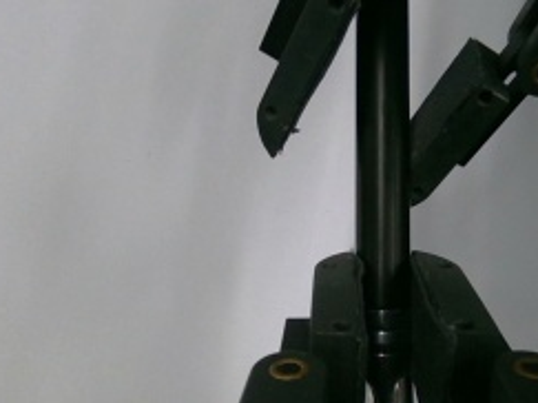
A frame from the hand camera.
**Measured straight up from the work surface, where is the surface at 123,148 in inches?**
approximately 0.0in

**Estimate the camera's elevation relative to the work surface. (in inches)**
approximately 8.2in

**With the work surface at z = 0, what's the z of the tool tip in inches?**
approximately 3.8in

